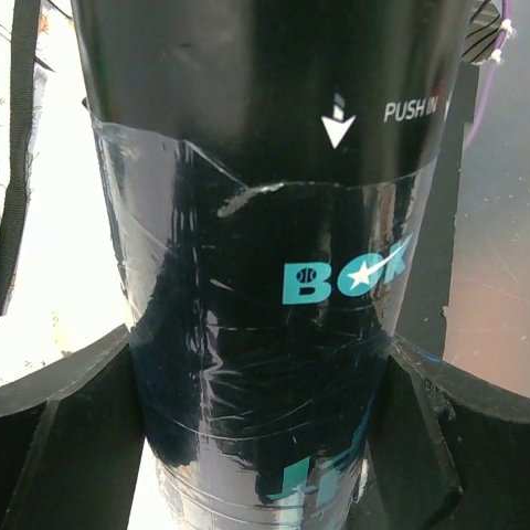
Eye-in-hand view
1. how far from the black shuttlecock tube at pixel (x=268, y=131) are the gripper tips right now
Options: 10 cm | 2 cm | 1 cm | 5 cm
10 cm
